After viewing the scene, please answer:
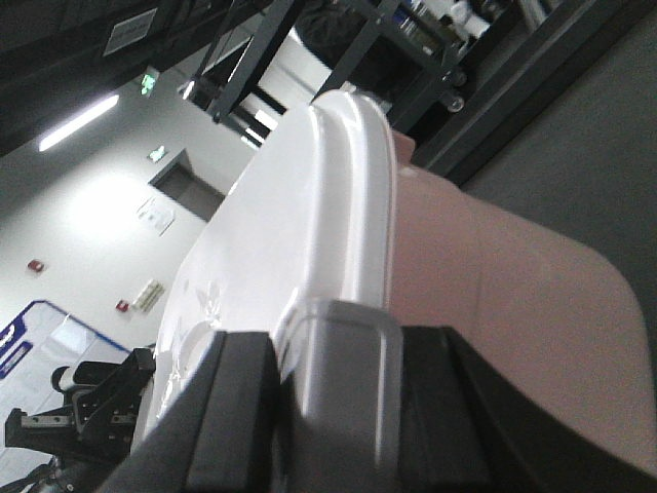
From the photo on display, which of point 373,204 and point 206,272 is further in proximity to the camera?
point 206,272

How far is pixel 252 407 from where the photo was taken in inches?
3.18

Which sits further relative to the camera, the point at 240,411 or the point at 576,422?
the point at 576,422

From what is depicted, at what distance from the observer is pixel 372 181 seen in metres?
0.128

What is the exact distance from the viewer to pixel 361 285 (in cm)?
10.7

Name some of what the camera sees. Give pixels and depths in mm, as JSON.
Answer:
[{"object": "grey handle", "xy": [339, 338], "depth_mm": 91}, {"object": "black mechanism", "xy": [98, 411], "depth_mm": 374}]

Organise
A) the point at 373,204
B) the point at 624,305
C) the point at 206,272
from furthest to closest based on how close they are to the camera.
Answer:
1. the point at 206,272
2. the point at 624,305
3. the point at 373,204

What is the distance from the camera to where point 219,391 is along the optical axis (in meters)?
0.085

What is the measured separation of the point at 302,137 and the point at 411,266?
6.0 centimetres

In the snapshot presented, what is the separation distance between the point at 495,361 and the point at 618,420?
5.6cm

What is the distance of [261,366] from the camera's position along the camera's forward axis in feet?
0.298

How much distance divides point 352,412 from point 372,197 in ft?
0.183

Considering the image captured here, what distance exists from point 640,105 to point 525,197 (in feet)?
0.678

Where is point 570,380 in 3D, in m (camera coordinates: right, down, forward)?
(0.071, 0.044, 0.149)

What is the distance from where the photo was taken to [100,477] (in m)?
0.420

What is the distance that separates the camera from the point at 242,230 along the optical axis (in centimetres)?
21.0

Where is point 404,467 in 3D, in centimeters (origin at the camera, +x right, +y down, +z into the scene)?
(1.2, 3.6, 7.7)

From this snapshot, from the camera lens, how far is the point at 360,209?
12.2cm
